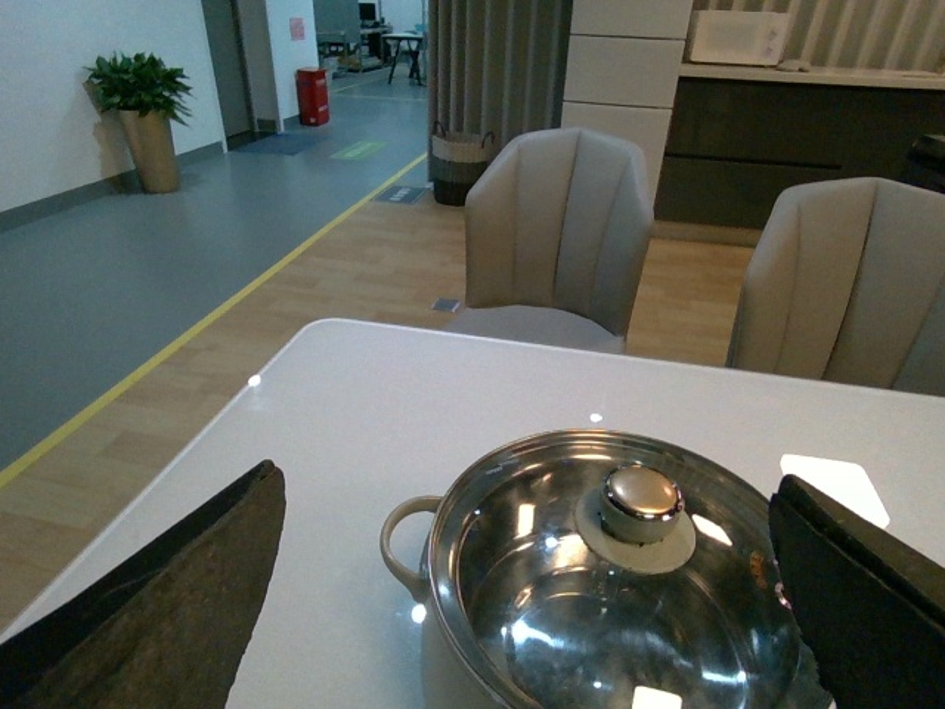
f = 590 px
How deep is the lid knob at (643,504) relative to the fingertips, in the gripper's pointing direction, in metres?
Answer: 0.174 m
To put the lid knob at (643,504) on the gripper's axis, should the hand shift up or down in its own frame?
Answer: down
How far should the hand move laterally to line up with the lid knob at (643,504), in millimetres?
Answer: 89 mm to the right
